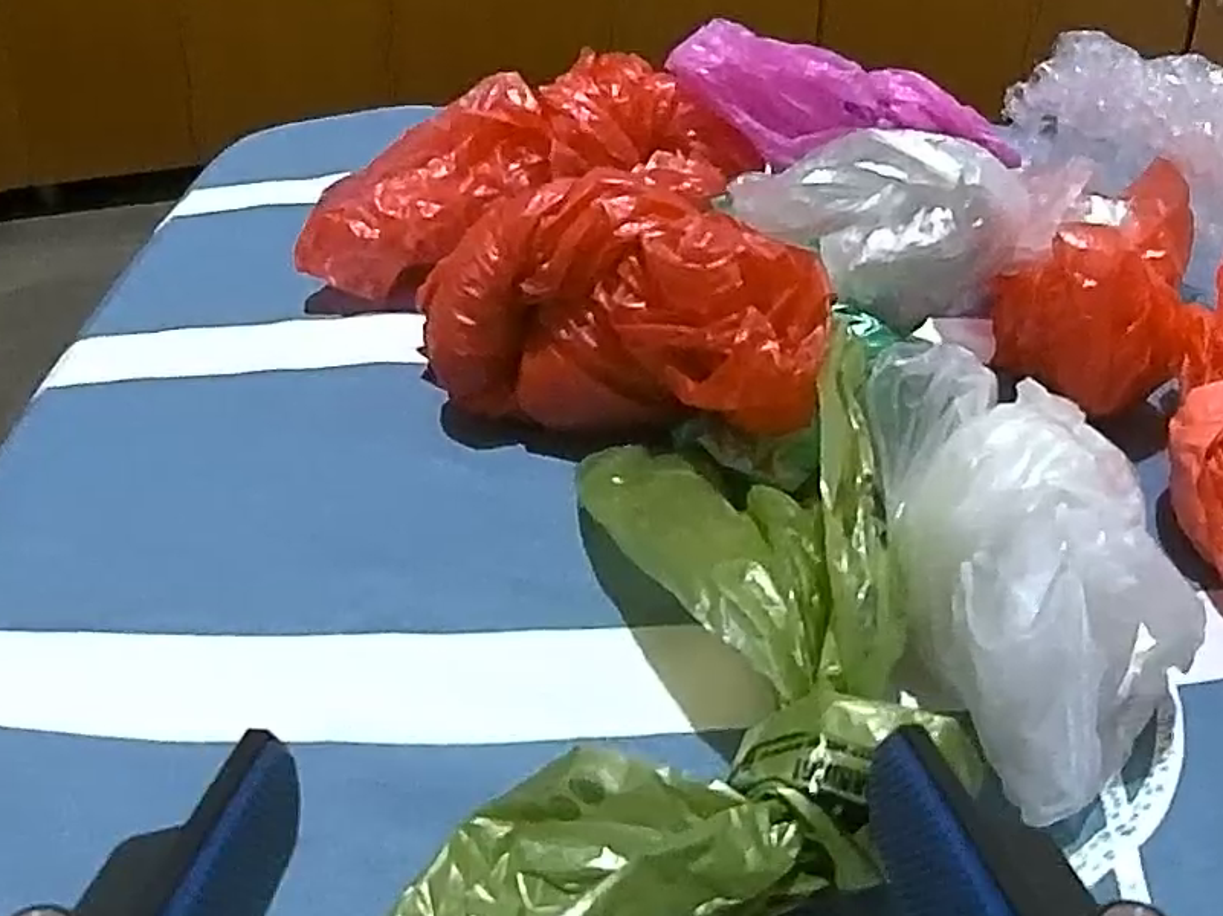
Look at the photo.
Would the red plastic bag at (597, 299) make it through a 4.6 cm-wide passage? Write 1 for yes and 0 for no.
0
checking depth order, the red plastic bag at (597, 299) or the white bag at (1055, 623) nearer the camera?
It's the white bag.
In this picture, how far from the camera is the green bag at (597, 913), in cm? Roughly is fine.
That's 11 cm.
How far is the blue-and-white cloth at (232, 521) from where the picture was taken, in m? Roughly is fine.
Approximately 0.21 m.
